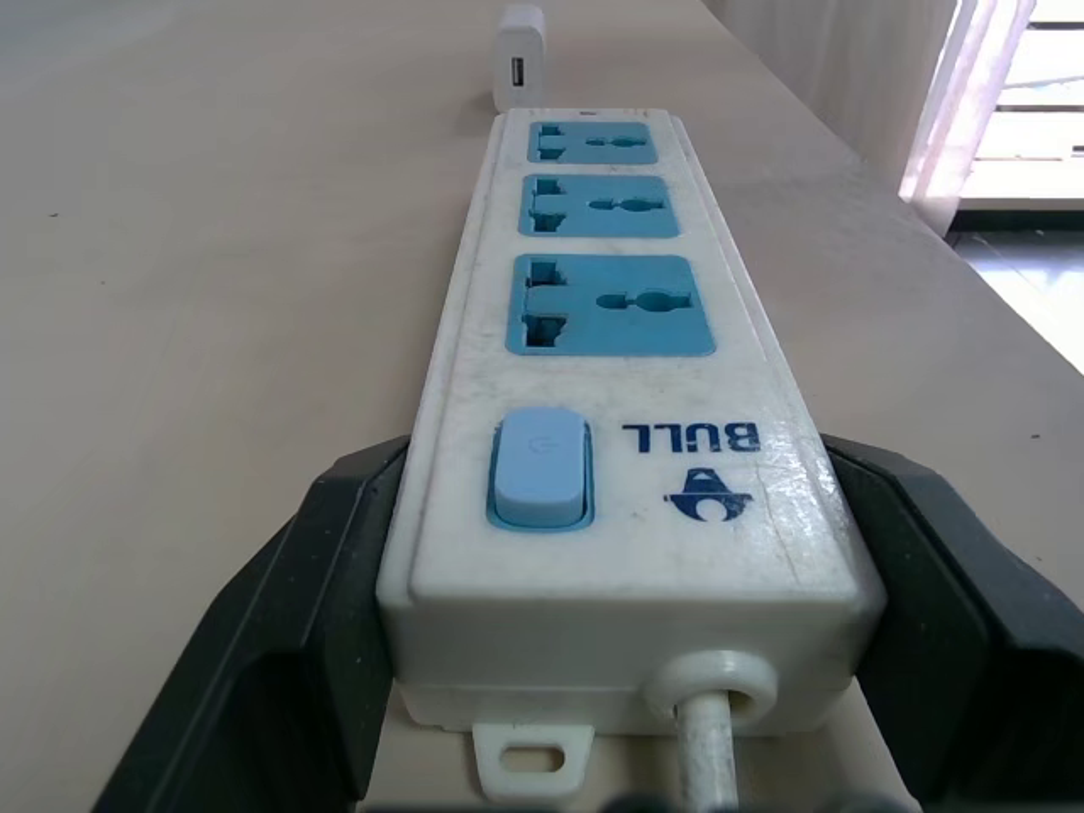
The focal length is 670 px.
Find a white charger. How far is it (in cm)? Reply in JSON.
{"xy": [520, 46], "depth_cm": 27.2}
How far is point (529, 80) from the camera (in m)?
0.280
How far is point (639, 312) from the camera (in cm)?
11.4
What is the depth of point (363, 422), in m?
0.143
